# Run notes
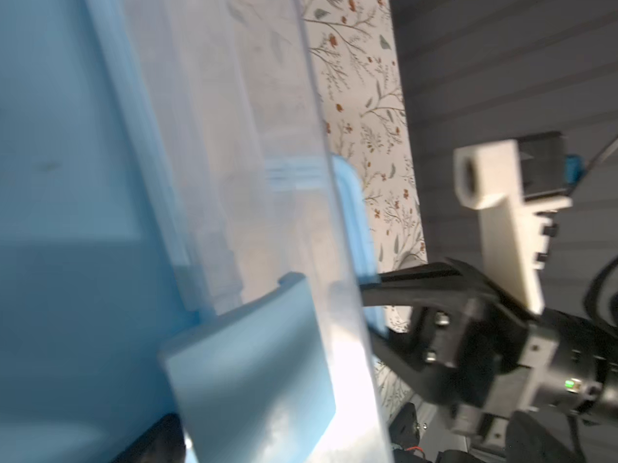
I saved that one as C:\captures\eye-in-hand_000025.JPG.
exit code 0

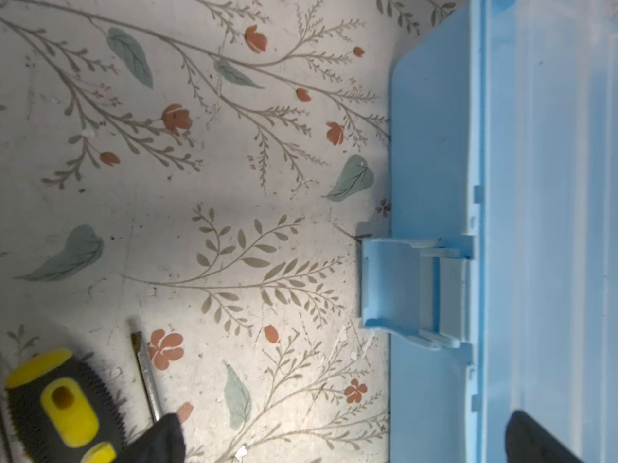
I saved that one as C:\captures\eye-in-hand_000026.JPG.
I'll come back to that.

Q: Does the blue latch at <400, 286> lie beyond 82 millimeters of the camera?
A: yes
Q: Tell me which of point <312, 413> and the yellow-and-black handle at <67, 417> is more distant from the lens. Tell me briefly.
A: That's point <312, 413>.
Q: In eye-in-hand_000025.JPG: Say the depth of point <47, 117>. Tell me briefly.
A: Somewhere near 88 millimeters.
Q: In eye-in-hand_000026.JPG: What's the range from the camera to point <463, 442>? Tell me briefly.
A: Depth: 127 millimeters.
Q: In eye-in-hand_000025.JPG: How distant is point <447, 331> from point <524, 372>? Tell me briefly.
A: Around 39 millimeters.
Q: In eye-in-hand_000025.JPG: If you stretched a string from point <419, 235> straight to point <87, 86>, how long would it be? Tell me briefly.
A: About 520 millimeters, straight-line.
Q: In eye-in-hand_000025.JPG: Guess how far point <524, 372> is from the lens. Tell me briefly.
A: Depth: 139 millimeters.
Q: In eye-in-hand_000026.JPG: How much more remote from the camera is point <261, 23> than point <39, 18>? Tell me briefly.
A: Something like 31 millimeters.
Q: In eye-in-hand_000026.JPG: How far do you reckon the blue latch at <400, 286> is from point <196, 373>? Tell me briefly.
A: Around 103 millimeters, point to point.
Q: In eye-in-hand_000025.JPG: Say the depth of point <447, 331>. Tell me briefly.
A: Roughly 165 millimeters from the viewpoint.
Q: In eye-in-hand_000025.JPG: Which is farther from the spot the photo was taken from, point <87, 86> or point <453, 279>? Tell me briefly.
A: That would be point <453, 279>.
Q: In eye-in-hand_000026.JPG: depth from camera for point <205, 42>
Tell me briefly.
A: The camera is 157 millimeters from point <205, 42>.
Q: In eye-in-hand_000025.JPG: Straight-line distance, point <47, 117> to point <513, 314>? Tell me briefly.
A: I'd say 192 millimeters.
